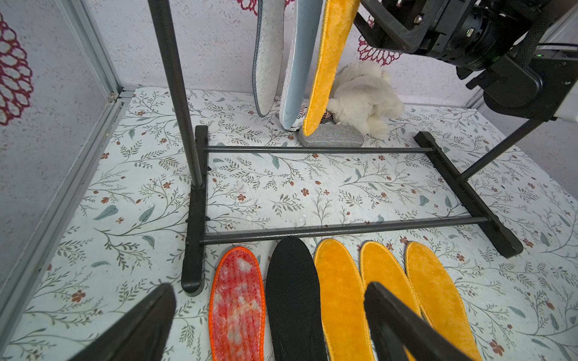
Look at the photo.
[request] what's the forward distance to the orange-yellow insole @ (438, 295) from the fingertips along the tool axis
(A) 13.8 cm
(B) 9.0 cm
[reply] (A)
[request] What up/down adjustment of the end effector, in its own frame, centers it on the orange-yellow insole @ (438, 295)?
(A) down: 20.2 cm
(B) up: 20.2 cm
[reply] (A)
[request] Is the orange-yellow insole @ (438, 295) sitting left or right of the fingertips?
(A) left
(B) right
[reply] (B)
